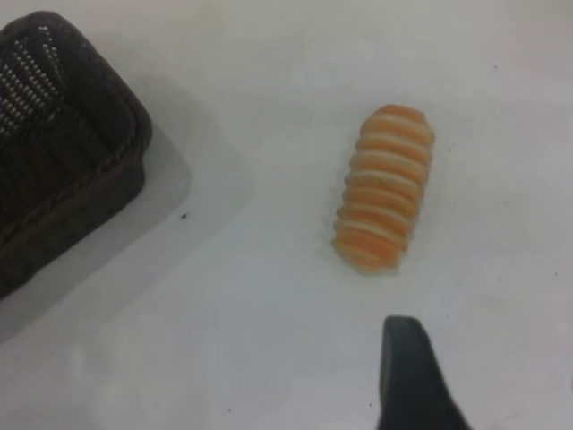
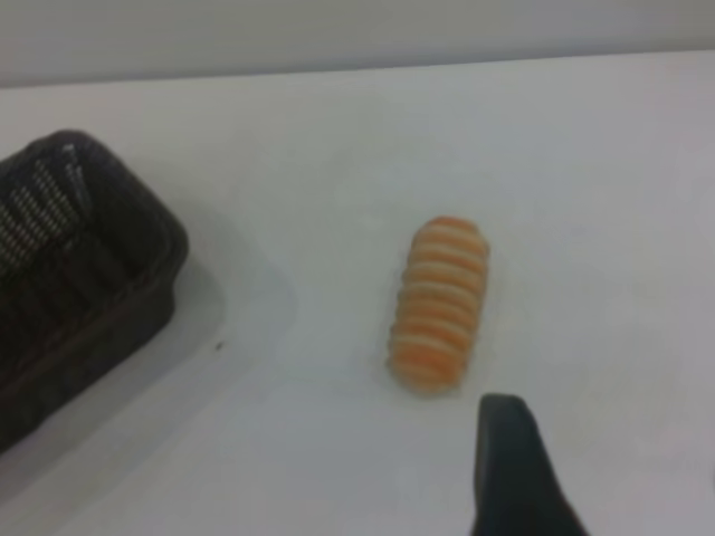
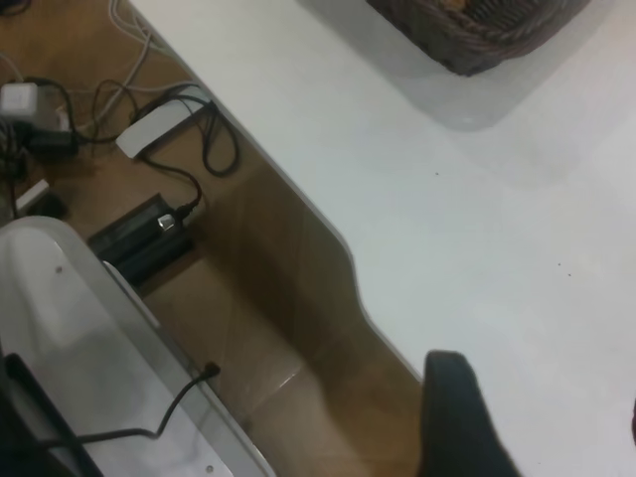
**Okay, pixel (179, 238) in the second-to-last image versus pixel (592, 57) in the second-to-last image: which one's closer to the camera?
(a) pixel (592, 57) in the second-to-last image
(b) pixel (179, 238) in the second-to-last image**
b

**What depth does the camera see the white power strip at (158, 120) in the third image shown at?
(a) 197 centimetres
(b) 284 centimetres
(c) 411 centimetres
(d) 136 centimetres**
d

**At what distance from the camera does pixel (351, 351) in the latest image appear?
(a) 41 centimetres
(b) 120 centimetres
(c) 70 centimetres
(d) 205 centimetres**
b

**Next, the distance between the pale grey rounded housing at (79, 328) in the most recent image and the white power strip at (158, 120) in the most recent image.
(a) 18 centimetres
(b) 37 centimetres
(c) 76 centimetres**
c

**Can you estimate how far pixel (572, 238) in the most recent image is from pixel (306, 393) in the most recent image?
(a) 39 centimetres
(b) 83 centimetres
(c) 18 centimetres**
b

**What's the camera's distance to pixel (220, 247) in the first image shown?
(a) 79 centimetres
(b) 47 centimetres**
b

